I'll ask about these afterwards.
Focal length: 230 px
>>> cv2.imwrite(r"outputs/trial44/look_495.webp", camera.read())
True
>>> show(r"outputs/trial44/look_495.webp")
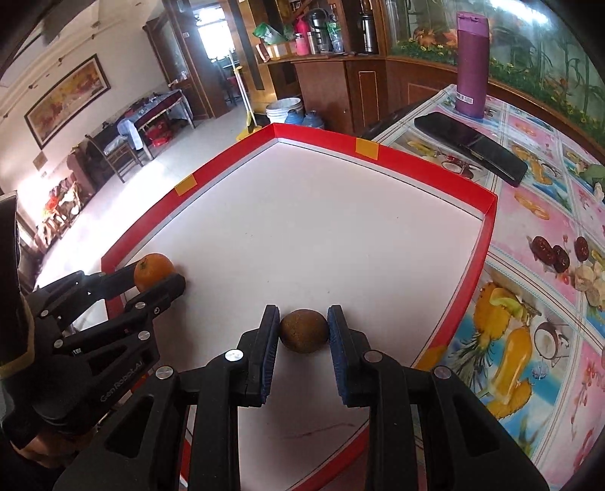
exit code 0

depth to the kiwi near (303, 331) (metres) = 0.110
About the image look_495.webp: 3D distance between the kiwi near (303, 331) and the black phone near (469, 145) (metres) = 0.290
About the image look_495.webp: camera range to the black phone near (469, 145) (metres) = 0.212
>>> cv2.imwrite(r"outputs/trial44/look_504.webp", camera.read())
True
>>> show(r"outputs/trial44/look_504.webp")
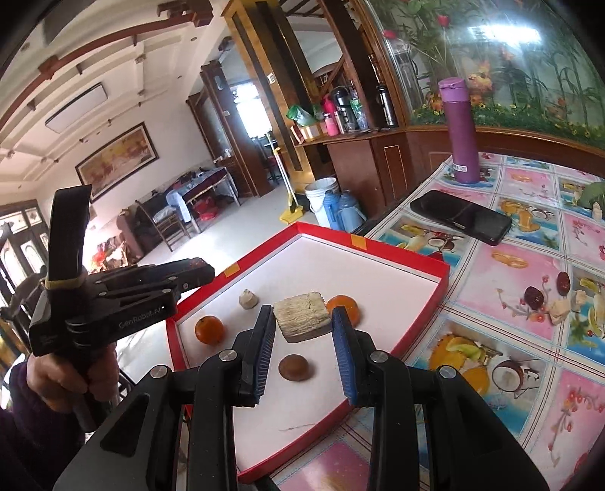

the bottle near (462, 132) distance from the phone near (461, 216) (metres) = 0.199
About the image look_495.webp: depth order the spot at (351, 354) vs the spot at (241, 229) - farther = spot at (241, 229)
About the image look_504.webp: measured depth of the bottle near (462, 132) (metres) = 0.324
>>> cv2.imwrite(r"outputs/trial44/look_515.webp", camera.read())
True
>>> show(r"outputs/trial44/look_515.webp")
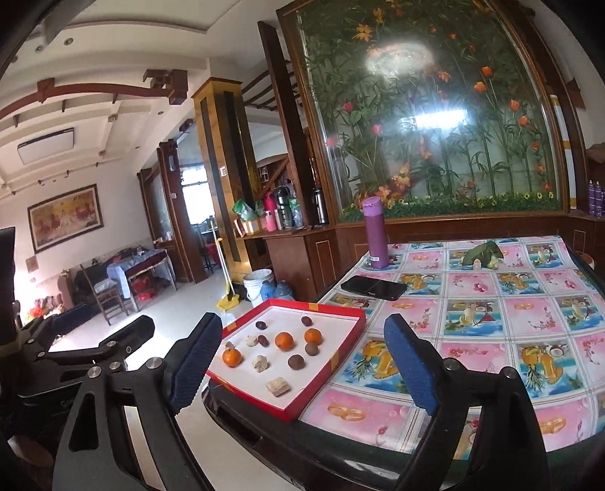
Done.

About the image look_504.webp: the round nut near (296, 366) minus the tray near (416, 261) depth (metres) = -0.051
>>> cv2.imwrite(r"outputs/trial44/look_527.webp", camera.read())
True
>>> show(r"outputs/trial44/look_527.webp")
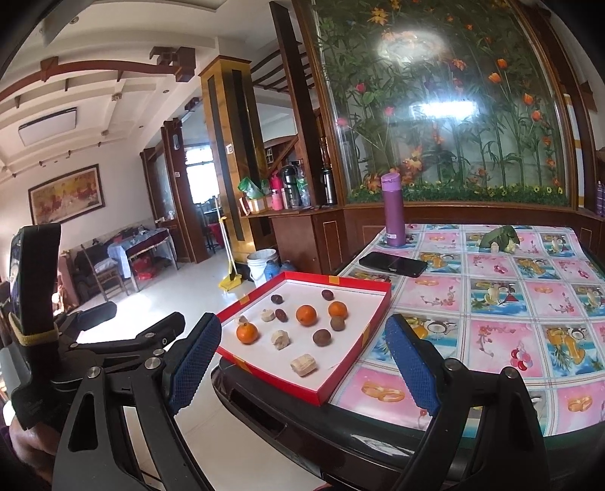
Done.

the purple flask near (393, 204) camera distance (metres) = 0.643
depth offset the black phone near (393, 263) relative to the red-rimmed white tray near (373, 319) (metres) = 0.220
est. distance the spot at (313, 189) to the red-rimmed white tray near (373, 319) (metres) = 1.587
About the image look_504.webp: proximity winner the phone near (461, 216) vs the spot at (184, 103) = phone near (461, 216)
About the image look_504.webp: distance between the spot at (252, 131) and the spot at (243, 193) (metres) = 1.157
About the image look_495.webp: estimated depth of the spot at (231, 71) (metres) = 2.787
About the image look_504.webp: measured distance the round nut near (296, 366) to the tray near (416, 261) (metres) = 0.157
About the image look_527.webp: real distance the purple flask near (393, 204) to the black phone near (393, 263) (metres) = 0.207
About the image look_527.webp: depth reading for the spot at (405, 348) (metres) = 0.088
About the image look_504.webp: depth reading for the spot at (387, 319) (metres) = 0.199
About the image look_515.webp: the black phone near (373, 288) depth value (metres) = 0.566
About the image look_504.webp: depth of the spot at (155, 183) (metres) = 3.991
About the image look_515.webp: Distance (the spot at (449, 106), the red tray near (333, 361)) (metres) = 1.575
